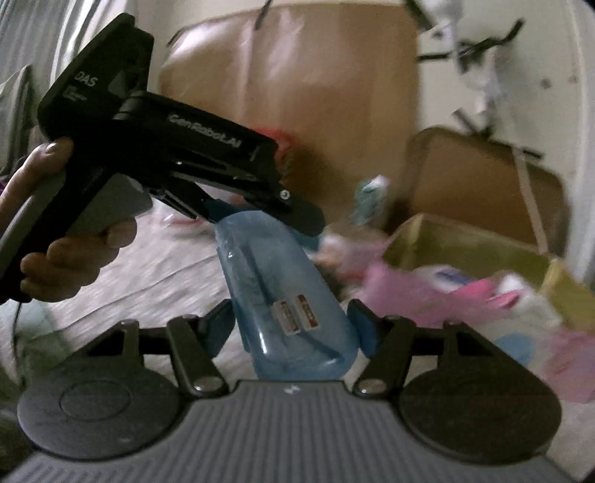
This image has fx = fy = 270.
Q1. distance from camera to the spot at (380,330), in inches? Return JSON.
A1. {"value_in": 3.5}

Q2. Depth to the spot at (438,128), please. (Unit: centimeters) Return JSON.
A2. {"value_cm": 46.2}

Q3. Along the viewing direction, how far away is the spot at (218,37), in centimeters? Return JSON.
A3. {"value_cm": 60.7}

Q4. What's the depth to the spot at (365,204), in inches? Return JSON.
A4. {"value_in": 19.8}

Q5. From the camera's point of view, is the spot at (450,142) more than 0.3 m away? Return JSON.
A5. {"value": true}

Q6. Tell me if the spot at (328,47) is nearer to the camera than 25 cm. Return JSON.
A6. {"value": false}

